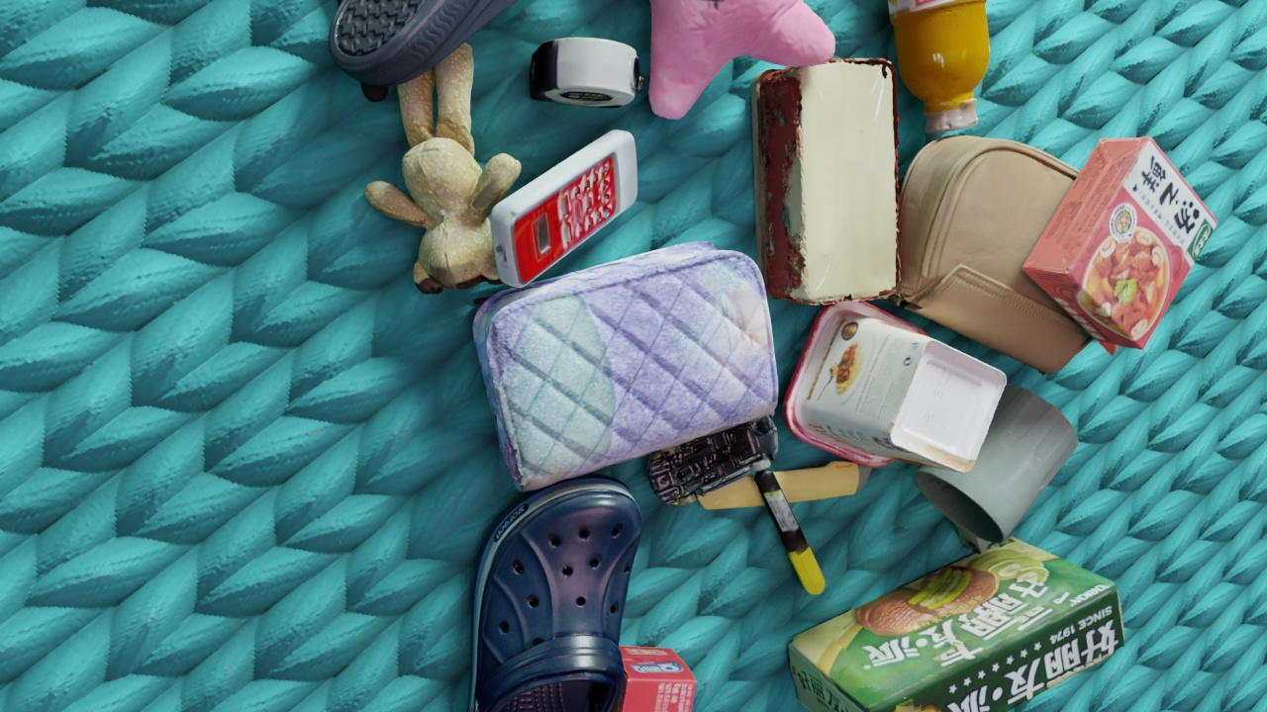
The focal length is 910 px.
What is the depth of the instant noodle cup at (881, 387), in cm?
66.3
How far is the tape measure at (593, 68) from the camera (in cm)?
58.2
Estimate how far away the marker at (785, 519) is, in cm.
70.5
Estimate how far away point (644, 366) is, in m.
0.574
